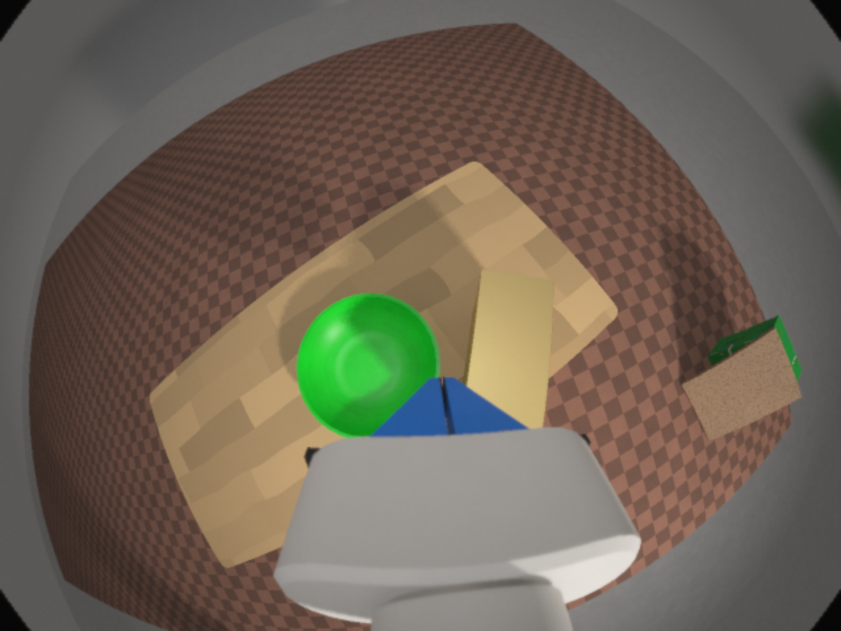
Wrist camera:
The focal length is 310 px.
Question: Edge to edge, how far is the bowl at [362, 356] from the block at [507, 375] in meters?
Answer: 0.018

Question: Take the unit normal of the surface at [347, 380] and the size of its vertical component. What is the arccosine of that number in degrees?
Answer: 1

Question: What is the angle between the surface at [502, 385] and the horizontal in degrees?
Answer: 0

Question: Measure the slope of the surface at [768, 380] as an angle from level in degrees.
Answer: 61

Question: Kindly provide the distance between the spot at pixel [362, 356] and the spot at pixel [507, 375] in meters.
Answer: 0.141

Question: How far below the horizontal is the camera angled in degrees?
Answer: 72

